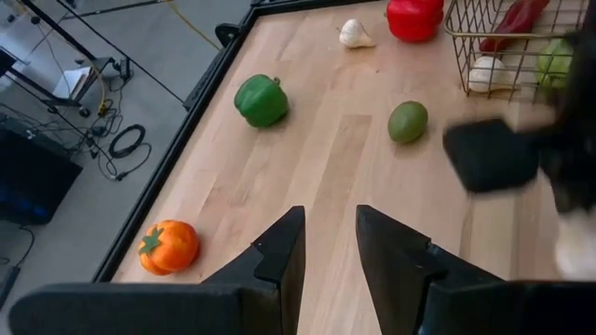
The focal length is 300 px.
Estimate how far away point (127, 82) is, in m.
2.647
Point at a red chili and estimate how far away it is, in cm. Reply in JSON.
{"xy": [516, 14], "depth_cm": 43.1}
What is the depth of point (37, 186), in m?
2.007
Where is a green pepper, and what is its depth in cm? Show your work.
Location: (262, 98)
Edges: (248, 79), (276, 121)
Size in pixels = √((276 − 248)² + (121 − 79)²) = 50 px
Actual size ≈ 8.2 cm
Depth = focal length × actual size / size in pixels = 300 × 8.2 / 50 = 49.2 cm
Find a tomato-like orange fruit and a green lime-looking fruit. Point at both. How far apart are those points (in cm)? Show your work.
Tomato-like orange fruit: at (169, 247), depth ≈ 41.2 cm
Green lime-looking fruit: at (408, 119), depth ≈ 39.5 cm
Gap in the image plane ≈ 36.5 cm
Depth gap = 41.2 − 39.5 = 1.7 cm
Distance = √(gap in the image plane² + depth gap²) = √(36.5² + 1.7²) = 36.5 cm
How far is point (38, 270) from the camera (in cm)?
186.1
